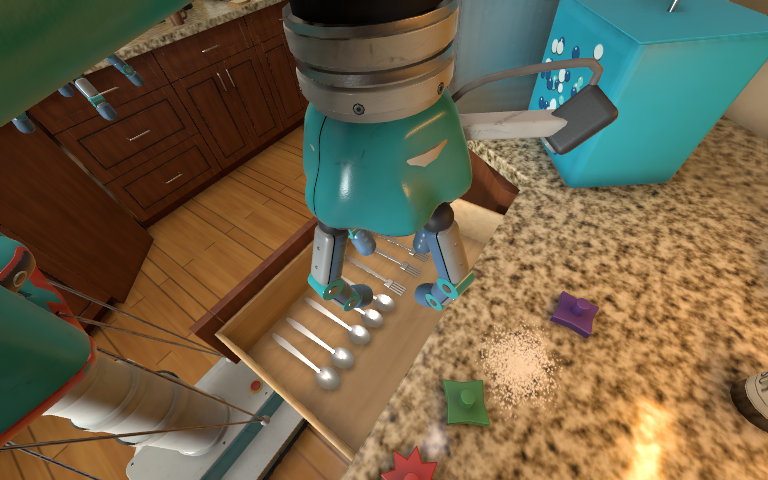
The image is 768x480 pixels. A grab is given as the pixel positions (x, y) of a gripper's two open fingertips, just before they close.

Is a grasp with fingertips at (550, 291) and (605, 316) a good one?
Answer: Yes

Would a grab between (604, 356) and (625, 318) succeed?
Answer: No

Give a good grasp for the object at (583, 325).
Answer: [[549, 302], [600, 325]]

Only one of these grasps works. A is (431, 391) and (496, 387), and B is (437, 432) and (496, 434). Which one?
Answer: A

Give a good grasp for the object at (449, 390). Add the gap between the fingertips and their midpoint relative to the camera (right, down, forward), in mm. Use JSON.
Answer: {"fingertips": [[437, 402], [492, 403]], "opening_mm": 68, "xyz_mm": [101, 203, 379]}

